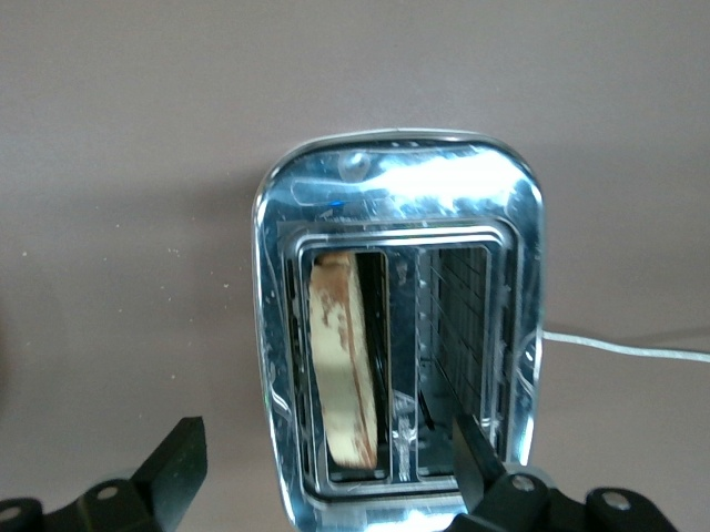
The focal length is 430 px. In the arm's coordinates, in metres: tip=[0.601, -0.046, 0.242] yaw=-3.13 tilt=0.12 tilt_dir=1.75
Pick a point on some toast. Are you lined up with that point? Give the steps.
Toast: pixel (338, 367)
Spot straight below the gripper: (333, 358)
Offset right in the image ≈ 0.002 m
Offset up in the image ≈ -0.005 m
Image right, in the arm's axes = (cos(yaw), sin(yaw)) = (cos(-3.13), sin(-3.13)) = (-1.000, -0.012)
Image up, in the arm's axes = (-sin(yaw), cos(yaw)) = (0.012, -1.000)
Move = offset right × image right + offset up × image up = 0.002 × (-1.000, -0.012) + (-0.005) × (0.012, -1.000) = (-0.002, 0.005) m
Target = tip + move = (0.601, -0.046) + (-0.002, 0.005) = (0.599, -0.041) m
Length of the move = √((-0.002)² + 0.005²) = 0.005 m
Lined up (within 0.02 m)? 0.005 < 0.02, so yes
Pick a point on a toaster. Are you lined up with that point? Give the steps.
Toaster: pixel (510, 278)
Spot straight below the gripper: (333, 358)
Offset right in the image ≈ 0.091 m
Offset up in the image ≈ 0.039 m
Image right, in the arm's axes = (cos(yaw), sin(yaw)) = (cos(-3.13), sin(-3.13)) = (-1.000, -0.012)
Image up, in the arm's axes = (-sin(yaw), cos(yaw)) = (0.012, -1.000)
Move = offset right × image right + offset up × image up = 0.091 × (-1.000, -0.012) + 0.039 × (0.012, -1.000) = (-0.091, -0.040) m
Target = tip + move = (0.601, -0.046) + (-0.091, -0.040) = (0.510, -0.086) m
Length of the move = √((-0.091)² + (-0.040)²) = 0.099 m
Lined up (within 0.02 m)? 0.099 ≥ 0.02, so no
